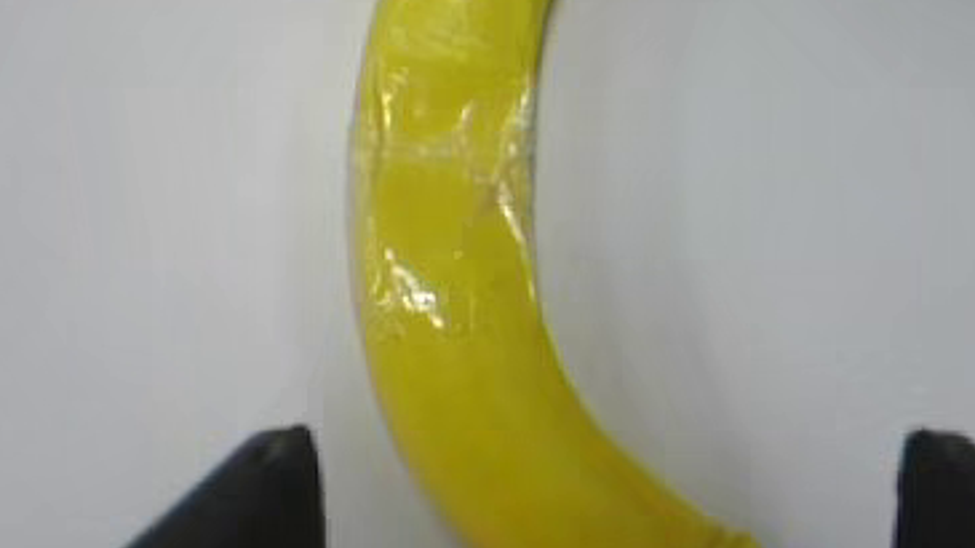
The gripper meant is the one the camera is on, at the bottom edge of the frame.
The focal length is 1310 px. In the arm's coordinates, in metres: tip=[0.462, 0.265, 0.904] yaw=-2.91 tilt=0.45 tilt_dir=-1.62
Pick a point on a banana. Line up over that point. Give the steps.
Banana: at (575, 525)
Going straight down, the gripper lands at: (515, 409)
Error right in the picture: about 0.011 m
Error up in the picture: about -0.019 m
Picture right, in the arm's axes = (cos(yaw), sin(yaw)) = (cos(-2.91), sin(-2.91)) = (-0.973, -0.230)
Picture up, in the arm's axes = (-sin(yaw), cos(yaw)) = (0.230, -0.973)
Move = error right * picture right + error up * picture up = 0.011 * (-0.973, -0.230) + (-0.019) * (0.230, -0.973) = (-0.015, 0.016) m
Goal = tip + move = (0.462, 0.265) + (-0.015, 0.016) = (0.447, 0.281) m
Distance to move = sqrt((-0.015)^2 + 0.016^2) = 0.022 m
Lined up already (within 0.02 m)? 0.022 >= 0.02, so no
